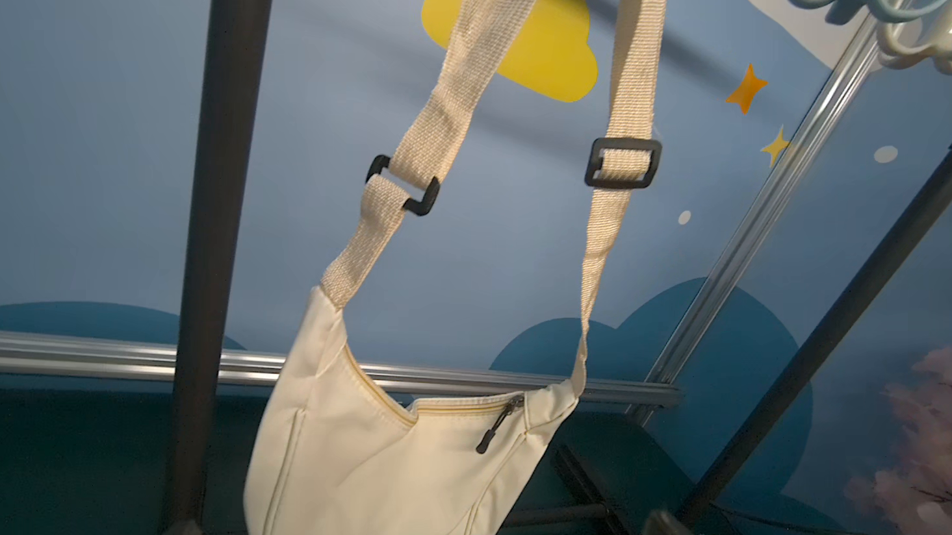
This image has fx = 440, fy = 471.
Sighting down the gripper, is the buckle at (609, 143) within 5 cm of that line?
No.

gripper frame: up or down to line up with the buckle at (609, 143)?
Up.

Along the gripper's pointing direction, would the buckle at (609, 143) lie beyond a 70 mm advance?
Yes.

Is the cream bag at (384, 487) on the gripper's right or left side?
Left.

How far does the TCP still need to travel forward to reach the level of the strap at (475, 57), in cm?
15.1 cm.

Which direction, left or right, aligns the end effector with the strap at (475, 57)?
Right.

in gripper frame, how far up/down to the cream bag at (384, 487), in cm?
Down 17.3 cm.

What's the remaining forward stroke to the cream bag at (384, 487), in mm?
145 mm.

